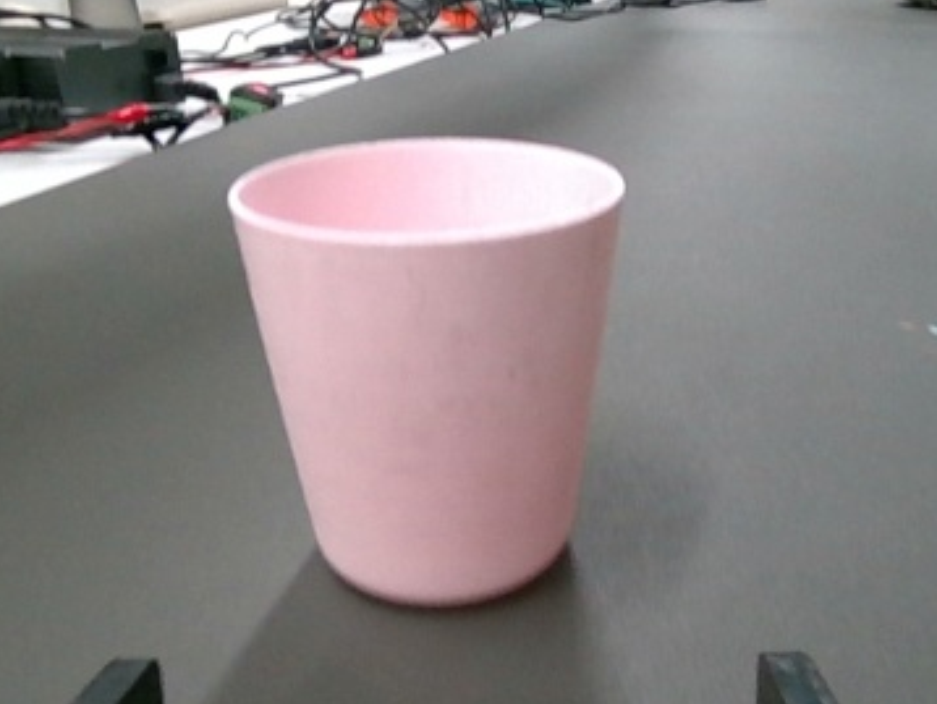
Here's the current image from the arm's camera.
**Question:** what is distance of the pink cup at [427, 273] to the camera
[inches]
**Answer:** 6.6 in

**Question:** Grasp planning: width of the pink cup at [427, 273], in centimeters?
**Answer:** 6.3 cm

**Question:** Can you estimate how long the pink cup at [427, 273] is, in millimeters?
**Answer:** 102 mm

